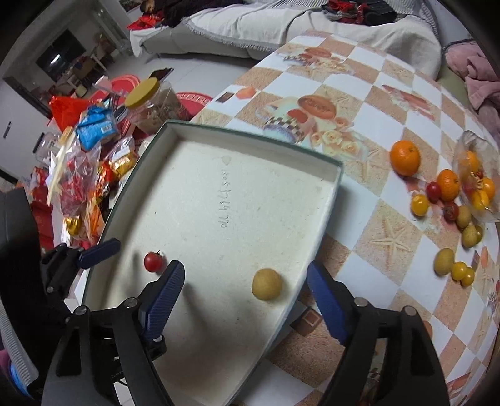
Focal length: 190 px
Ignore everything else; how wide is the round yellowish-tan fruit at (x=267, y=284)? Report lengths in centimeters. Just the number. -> 2.6
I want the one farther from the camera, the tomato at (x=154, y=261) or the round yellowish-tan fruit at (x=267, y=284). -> tomato
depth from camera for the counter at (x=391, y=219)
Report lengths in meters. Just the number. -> 0.151
